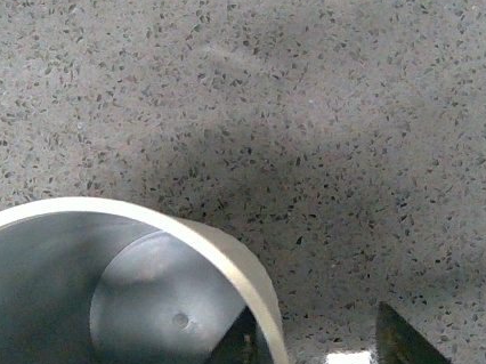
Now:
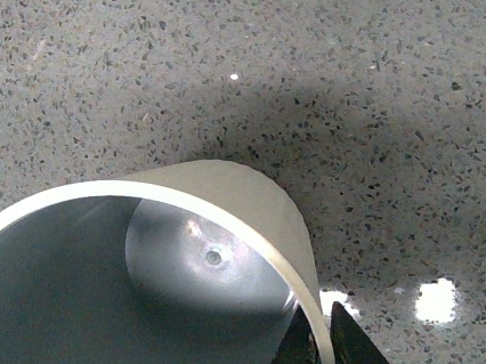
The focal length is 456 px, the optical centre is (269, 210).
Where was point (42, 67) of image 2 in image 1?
out of view
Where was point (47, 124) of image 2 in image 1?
out of view
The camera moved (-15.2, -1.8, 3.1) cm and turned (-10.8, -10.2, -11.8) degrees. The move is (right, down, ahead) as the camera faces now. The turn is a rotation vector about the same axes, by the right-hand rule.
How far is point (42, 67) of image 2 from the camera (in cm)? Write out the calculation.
Same point in image 1: out of view, so can't triangulate
Depth ≈ 19.1 cm
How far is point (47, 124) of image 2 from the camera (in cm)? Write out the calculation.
Same point in image 1: out of view, so can't triangulate
Depth ≈ 19.2 cm
